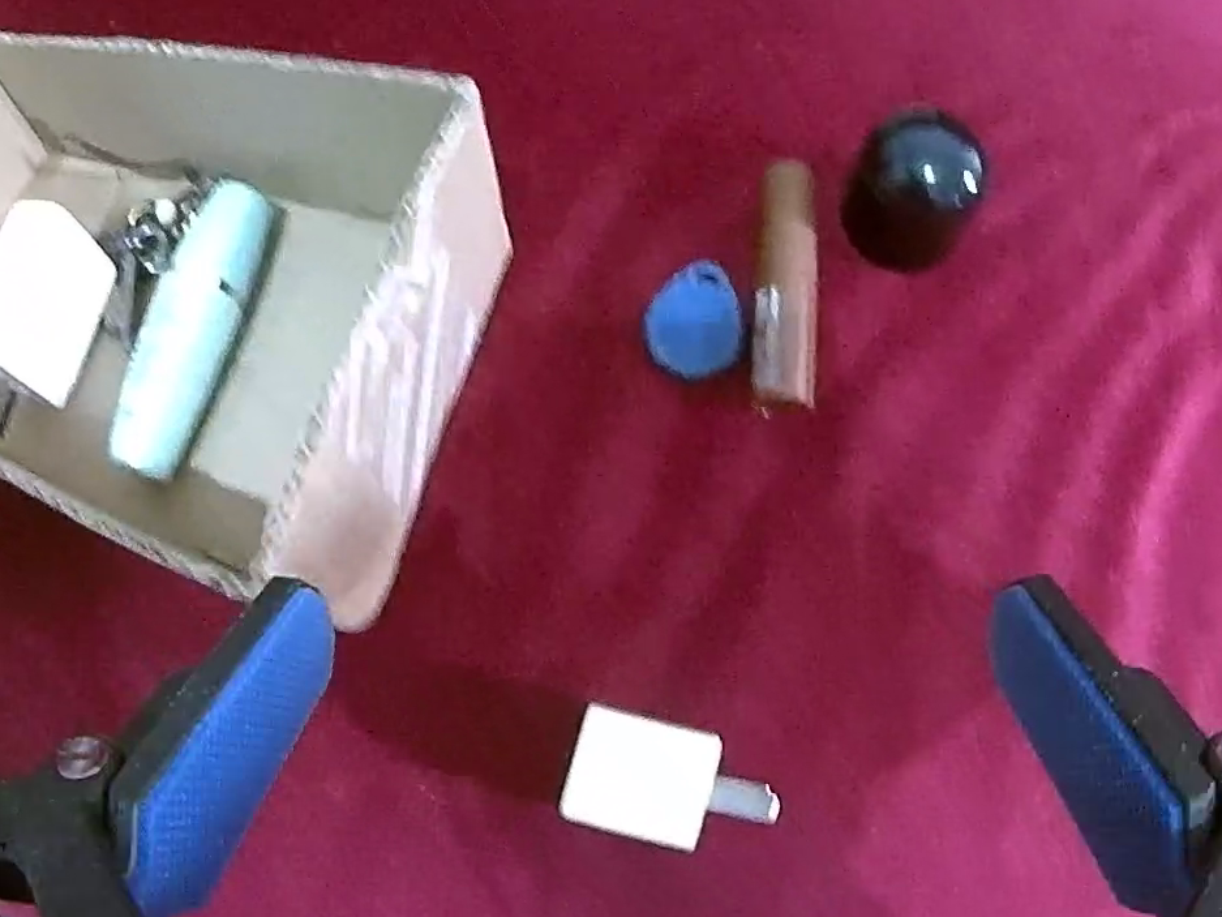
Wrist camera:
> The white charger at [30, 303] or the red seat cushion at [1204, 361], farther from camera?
the red seat cushion
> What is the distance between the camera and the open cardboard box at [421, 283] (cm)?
16.7cm
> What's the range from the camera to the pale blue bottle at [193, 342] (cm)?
19.2cm
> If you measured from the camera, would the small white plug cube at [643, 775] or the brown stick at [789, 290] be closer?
the small white plug cube
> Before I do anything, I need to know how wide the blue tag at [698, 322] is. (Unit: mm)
28mm
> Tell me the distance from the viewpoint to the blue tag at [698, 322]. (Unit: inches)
8.8in
